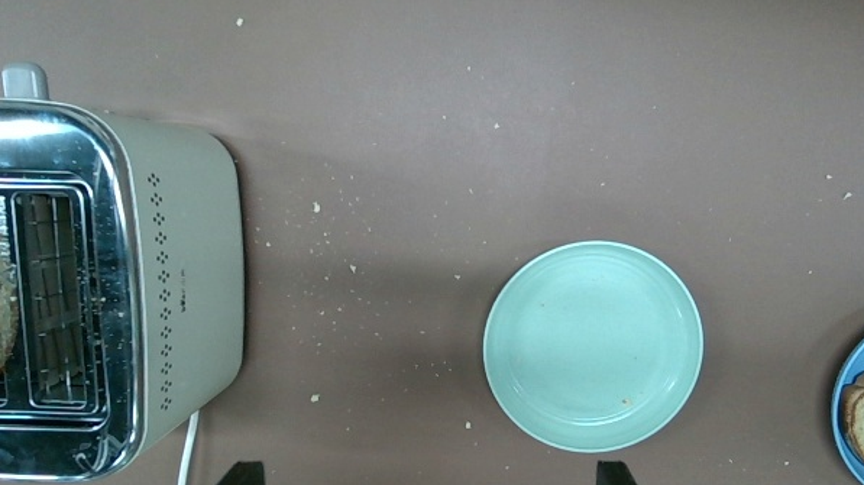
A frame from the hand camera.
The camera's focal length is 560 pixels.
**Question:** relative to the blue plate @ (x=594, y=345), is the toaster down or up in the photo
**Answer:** up

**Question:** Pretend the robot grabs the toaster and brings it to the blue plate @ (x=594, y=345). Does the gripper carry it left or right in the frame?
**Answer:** right

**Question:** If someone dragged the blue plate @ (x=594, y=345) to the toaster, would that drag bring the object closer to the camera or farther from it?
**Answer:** closer

